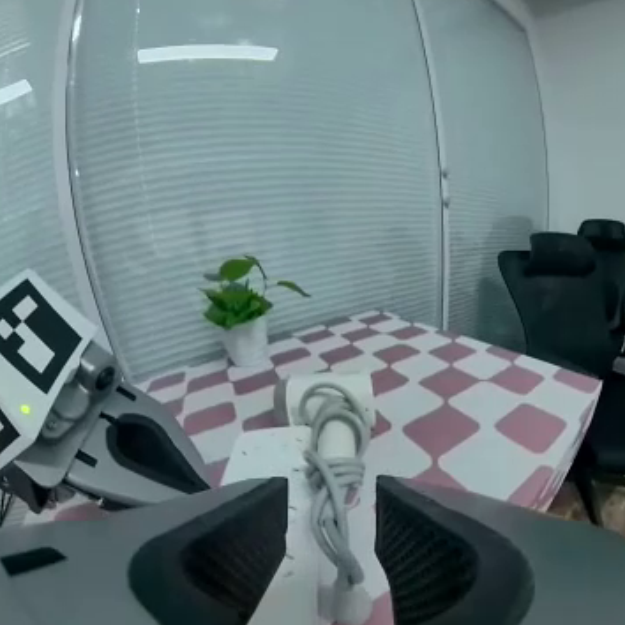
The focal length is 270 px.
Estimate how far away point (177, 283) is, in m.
0.563
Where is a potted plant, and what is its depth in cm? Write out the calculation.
Pixel: (237, 309)
Edges: (205, 316), (270, 308)
Size in the image = sqrt((270 - 205)^2 + (316 - 308)^2) = 65 px
Real size: about 12.8 cm
Distance = focal length * real size / size in the image = 270 * 12.8 / 65 = 53.2 cm
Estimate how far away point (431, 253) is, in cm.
92.7
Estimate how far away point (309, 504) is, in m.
0.200
